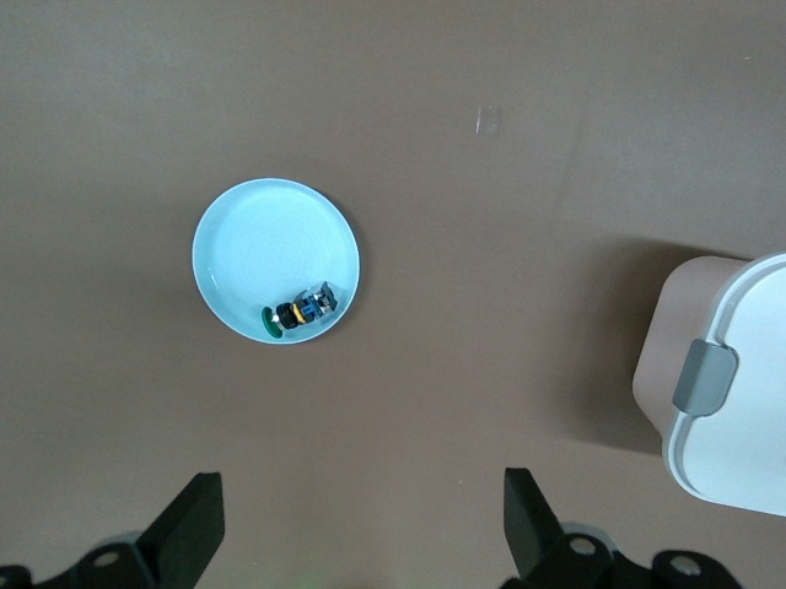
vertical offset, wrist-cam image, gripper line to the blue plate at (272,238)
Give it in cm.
up: 9.8 cm
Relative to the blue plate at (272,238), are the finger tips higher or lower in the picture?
lower
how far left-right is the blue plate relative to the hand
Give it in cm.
left: 12.9 cm
